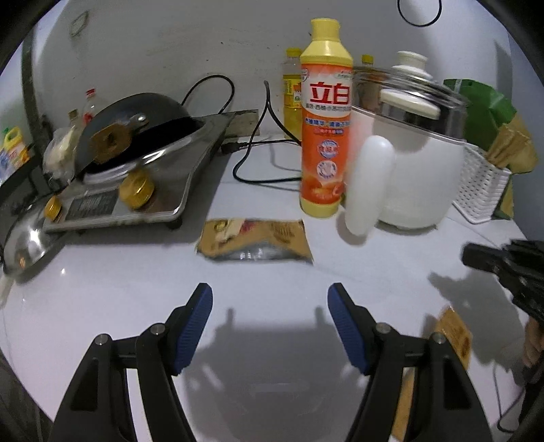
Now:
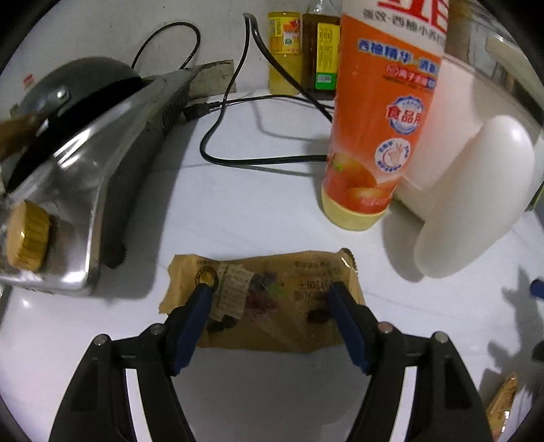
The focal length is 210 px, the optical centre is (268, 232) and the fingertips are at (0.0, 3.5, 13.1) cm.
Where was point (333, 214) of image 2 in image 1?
[307, 208]
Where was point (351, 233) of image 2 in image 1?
[318, 219]
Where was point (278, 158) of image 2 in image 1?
[279, 179]
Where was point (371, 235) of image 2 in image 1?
[329, 220]
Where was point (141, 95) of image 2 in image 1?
[197, 133]
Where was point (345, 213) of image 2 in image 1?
[312, 205]
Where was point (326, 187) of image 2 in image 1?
[301, 192]
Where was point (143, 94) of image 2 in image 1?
[199, 133]
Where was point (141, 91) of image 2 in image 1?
[198, 131]
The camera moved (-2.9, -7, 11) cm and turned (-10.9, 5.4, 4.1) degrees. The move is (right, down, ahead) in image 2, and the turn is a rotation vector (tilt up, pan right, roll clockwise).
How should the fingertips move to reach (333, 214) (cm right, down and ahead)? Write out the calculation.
Same point in image 1: (307, 208)
Lens distortion: small
With the camera's turn undone = (307, 208) rotated by (10.9, -5.4, -4.1) degrees = (285, 165)
Parallax in y = 165 - 214 = -49 px
Pixels from centre = 165 - 232 = -67 px
Depth = (focal length × move down - pixels from centre × move ahead) / parallax = (210 × (-7) - (-67) × 11) / (-49) = (-1470 - (-737)) / (-49) = -733 / (-49) = 15.0 cm
Right of the camera ≈ 4.8 cm
Down from the camera ≈ -1.3 cm
From the fingertips = (right, down, depth) - fingertips = (4.8, -1.3, 15.0) - (0.0, 3.5, 13.1) = (4.8, -4.8, 1.9) cm
Between the fingers? no
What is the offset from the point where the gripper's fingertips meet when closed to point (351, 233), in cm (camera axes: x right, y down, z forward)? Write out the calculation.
Same point in image 1: (318, 219)
Lens distortion: small
With the camera's turn undone = (318, 219) rotated by (10.9, -5.4, -4.1) degrees = (296, 176)
Parallax in y = 176 - 233 = -57 px
Pixels from centre = 176 - 232 = -56 px
Depth = (focal length × move down - pixels from centre × move ahead) / parallax = (210 × (-7) - (-56) × 11) / (-57) = (-1470 - (-616)) / (-57) = -854 / (-57) = 15.0 cm
Right of the camera ≈ 6.3 cm
Down from the camera ≈ 0.1 cm
From the fingertips = (right, down, depth) - fingertips = (6.3, 0.1, 15.0) - (0.0, 3.5, 13.1) = (6.3, -3.4, 1.9) cm
Between the fingers? no
